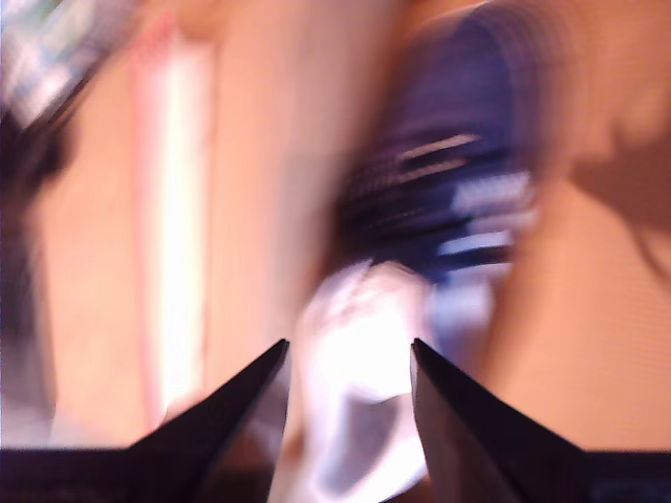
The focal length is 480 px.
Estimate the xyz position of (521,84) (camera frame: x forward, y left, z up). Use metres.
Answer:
(0.261, -0.098, 0.091)

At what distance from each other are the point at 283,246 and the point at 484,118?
0.520ft

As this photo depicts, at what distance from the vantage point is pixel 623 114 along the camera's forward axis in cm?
23.7

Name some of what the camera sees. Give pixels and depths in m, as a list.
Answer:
- blurred blue shoe (451, 200): 0.275 m

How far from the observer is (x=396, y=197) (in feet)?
0.954

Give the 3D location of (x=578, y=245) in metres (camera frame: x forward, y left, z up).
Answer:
(0.252, -0.124, 0.003)

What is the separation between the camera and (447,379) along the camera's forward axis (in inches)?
4.13

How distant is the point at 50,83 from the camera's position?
476 millimetres

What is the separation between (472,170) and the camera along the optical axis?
0.271 metres

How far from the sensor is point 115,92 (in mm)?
474

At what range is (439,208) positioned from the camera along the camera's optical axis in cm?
27.8

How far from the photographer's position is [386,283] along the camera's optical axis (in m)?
0.280

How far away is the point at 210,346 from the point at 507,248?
0.819 feet

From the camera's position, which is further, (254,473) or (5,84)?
(5,84)

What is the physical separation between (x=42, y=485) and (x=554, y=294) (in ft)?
0.838

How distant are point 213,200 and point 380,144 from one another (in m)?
0.154

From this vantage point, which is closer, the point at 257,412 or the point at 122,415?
the point at 257,412
